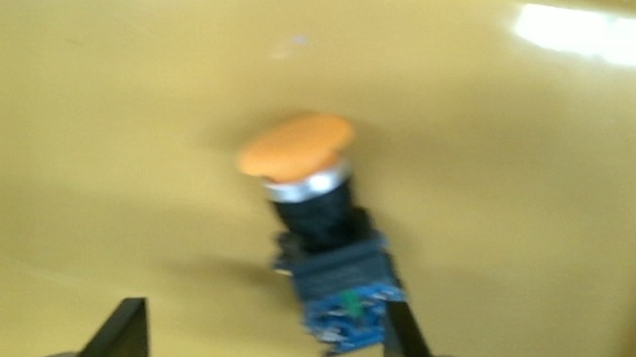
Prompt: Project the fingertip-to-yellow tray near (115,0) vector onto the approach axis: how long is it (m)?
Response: about 0.027 m

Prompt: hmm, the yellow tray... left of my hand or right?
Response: left

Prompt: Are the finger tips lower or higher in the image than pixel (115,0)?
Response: lower

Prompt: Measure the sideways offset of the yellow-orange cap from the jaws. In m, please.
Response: right 0.010 m

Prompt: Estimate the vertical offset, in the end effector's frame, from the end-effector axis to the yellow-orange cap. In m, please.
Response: up 0.056 m

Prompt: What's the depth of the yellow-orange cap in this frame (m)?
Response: about 0.161 m

